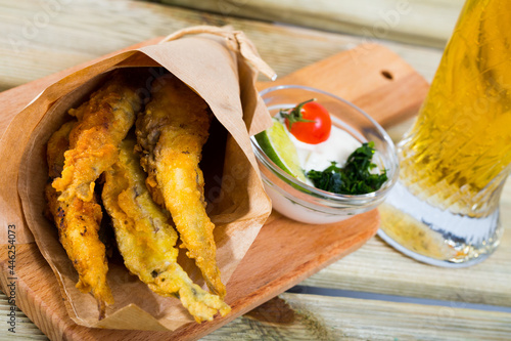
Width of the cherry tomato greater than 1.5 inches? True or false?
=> false
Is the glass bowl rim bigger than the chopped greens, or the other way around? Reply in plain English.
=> By real-world size, the winner out of the glass bowl rim and the chopped greens is the glass bowl rim.
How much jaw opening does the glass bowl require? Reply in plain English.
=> The glass bowl is approximately 3.0 inches in width.
